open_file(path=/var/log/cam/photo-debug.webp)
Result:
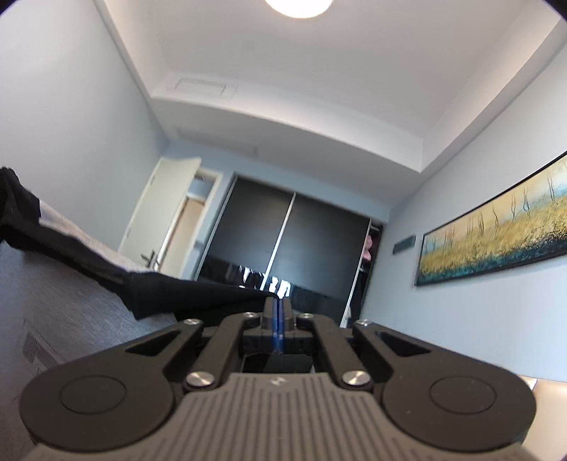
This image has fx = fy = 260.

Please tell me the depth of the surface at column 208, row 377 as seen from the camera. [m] Approx. 0.06 m
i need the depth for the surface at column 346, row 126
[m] Approx. 2.03 m
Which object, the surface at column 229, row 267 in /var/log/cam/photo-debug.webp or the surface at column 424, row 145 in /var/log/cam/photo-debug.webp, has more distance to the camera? The surface at column 229, row 267 in /var/log/cam/photo-debug.webp
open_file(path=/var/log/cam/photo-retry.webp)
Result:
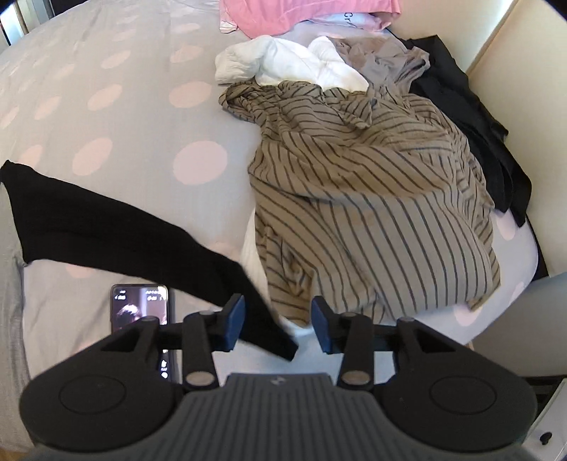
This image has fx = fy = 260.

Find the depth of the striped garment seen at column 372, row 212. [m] Approx. 0.20 m
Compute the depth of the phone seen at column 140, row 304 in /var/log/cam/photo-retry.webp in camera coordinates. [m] Approx. 0.25 m
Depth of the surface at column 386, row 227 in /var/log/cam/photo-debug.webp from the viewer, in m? Approx. 2.81 m
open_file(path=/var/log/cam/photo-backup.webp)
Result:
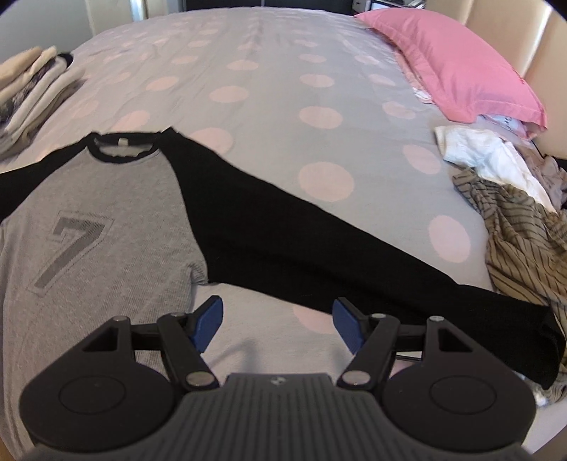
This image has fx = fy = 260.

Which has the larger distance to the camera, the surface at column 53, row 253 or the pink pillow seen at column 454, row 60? The pink pillow seen at column 454, row 60
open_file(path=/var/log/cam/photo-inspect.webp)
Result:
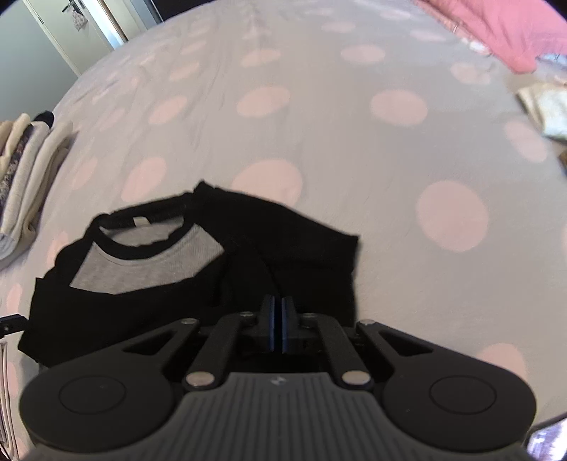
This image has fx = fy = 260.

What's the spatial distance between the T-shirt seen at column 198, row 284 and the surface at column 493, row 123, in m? Approx. 0.37 m
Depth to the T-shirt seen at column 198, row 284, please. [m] Approx. 0.19 m
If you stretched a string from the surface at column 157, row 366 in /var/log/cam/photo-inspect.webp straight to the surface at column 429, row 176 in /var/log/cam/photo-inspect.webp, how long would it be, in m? Approx. 0.25 m
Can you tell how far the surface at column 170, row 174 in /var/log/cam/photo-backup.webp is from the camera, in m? Approx. 0.31 m
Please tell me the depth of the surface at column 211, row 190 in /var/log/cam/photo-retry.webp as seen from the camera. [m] Approx. 0.31 m
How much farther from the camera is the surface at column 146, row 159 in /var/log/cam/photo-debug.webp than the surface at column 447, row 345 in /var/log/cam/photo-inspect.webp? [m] 2.42 m
